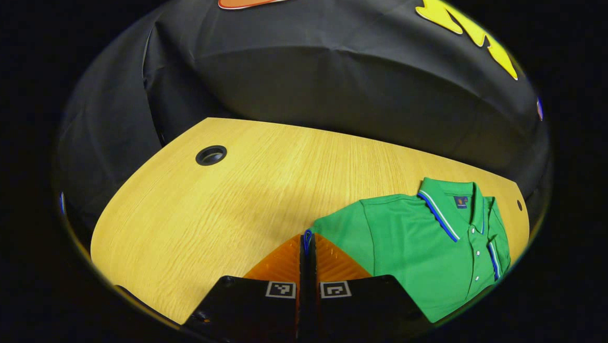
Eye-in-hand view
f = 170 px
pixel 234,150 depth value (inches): 9.3
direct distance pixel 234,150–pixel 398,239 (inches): 10.1
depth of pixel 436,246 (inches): 4.9
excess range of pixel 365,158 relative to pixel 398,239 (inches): 3.7
